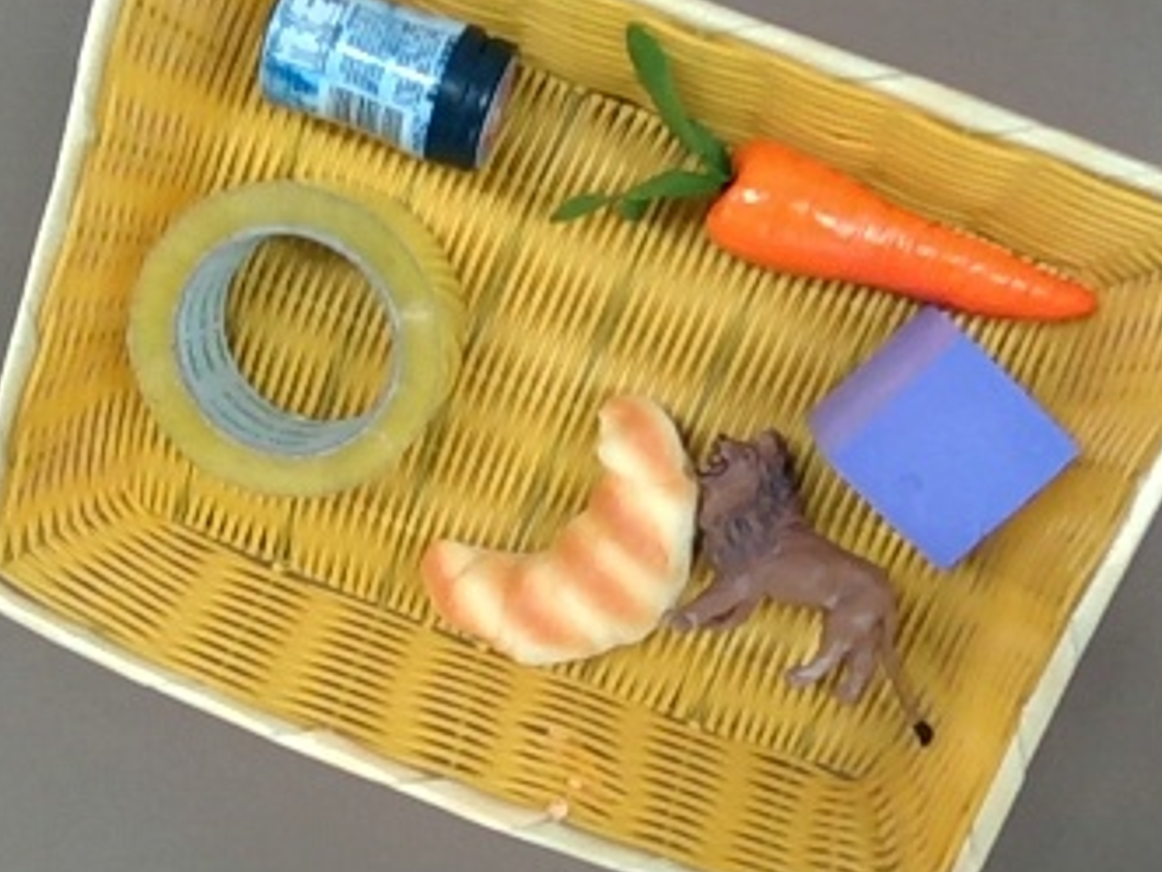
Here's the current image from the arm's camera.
Operator: Starting from the centre of the picture, which direction leads away from the tape, right or left?
Robot: Right
Operator: Does a band rising from the image's bottom edge touch the croissant before it touches the tape?
Robot: Yes
Operator: Measuring sideways from the tape, which edge of the frame, left or right, could a ruler reach in the shortest distance?
Robot: Left
Operator: A caption banner slides in from one edge of the photo. From which edge, bottom or top, must it come to cover the tape before the croissant?
Robot: Top
